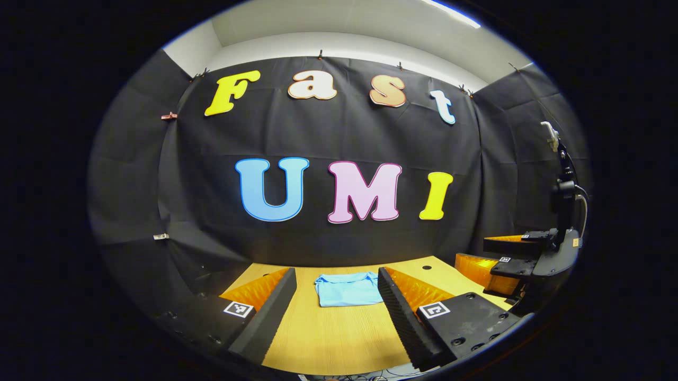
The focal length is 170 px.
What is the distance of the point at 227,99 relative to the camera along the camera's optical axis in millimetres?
639

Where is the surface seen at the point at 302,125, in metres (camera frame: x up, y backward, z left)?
(0.365, -0.725, 0.187)

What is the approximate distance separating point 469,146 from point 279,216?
1.143 m

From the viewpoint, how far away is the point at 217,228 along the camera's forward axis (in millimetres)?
678

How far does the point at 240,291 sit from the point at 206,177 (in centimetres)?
84.2

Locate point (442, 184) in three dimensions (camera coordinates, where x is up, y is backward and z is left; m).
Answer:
(0.057, -0.813, -0.537)

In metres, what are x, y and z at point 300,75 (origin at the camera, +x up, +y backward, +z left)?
(0.750, -0.709, 0.232)

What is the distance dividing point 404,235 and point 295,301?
646 millimetres

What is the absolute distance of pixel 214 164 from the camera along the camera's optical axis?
654 mm

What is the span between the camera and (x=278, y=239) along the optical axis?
765 millimetres

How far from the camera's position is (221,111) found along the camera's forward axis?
0.640m

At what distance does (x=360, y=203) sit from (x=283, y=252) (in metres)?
0.482

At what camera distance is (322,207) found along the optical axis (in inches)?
29.74

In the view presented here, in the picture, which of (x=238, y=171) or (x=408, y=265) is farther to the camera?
(x=408, y=265)

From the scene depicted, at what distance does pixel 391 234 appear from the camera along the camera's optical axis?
833mm

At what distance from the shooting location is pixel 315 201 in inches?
29.43

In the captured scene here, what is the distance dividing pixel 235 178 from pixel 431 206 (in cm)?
99.2

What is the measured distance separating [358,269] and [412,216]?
1.396 ft

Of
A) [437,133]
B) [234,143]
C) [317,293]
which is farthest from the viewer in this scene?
[437,133]

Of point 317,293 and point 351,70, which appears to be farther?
point 351,70

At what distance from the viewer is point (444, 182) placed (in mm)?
811

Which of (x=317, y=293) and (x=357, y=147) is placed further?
(x=357, y=147)

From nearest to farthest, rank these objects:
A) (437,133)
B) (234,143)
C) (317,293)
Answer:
(317,293), (234,143), (437,133)
